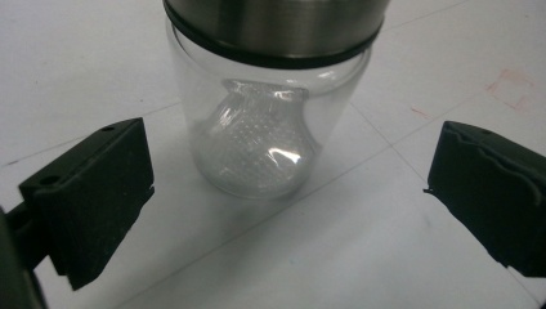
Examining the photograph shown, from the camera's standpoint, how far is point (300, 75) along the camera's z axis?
202mm

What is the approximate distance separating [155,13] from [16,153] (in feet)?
0.463

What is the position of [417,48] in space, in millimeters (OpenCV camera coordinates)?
(125, -92, 240)

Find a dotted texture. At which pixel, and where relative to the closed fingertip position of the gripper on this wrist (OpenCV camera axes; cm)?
(262, 137), offset (-1.1, -0.6, 6.3)

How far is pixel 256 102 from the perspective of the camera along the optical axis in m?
0.185

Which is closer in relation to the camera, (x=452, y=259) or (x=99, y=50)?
(x=452, y=259)

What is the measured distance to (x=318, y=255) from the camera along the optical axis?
0.454 feet

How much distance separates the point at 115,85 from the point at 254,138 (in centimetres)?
9.8

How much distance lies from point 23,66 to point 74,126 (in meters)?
0.064

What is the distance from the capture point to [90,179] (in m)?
0.061

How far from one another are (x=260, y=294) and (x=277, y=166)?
6.7 centimetres

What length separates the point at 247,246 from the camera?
0.137 meters

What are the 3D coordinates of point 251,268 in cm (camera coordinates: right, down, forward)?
(-1.0, 5.4, 13.1)

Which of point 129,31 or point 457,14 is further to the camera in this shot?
point 457,14

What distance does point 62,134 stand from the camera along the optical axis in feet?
0.514

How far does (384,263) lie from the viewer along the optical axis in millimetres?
140

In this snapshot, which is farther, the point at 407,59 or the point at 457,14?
the point at 457,14

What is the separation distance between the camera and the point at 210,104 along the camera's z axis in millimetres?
178
